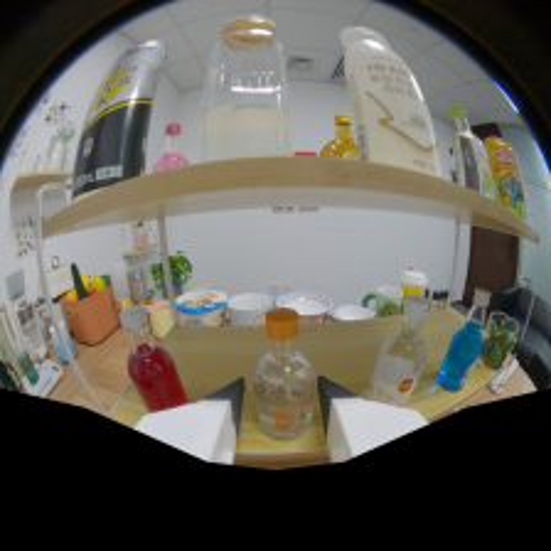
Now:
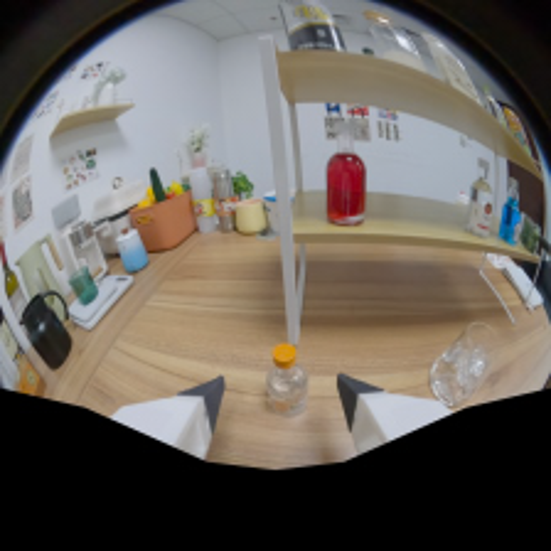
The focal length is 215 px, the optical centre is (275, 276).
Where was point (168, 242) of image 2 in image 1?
[92, 338]
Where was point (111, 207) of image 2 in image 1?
[49, 290]
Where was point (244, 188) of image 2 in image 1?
[182, 270]
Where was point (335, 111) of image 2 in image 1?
hidden
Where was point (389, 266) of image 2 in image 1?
hidden
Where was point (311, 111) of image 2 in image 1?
hidden
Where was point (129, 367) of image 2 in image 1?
out of view
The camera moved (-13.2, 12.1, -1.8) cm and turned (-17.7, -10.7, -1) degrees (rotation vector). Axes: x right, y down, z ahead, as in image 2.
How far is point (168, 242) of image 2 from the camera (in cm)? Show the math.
In image 1: (92, 338)
Lens distortion: too large to triangulate
Depth by eye: about 58.1 cm
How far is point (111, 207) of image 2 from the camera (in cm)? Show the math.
In image 1: (49, 290)
Lens distortion: too large to triangulate
Depth by eye: about 50.6 cm
